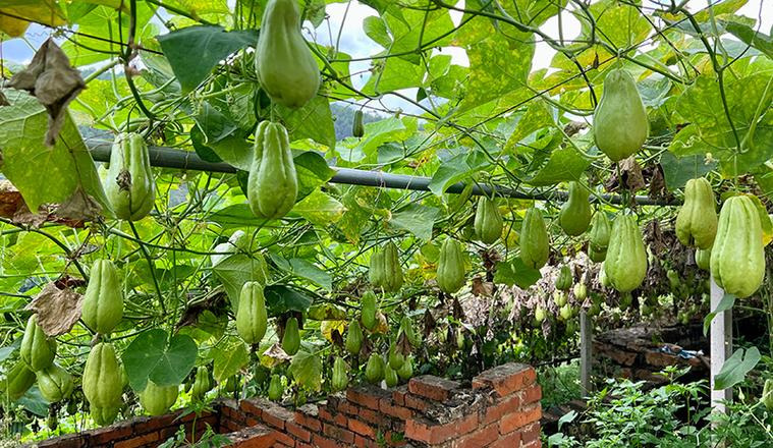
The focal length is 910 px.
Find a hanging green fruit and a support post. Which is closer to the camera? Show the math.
Hanging green fruit: at (738, 248), depth: about 129.3 cm
Support post: at (719, 346), depth: about 331.5 cm
Depths: 129.3 < 331.5
Closer: hanging green fruit
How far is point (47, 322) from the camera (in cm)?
164.7
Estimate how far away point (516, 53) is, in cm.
151.9
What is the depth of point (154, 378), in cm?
174.1
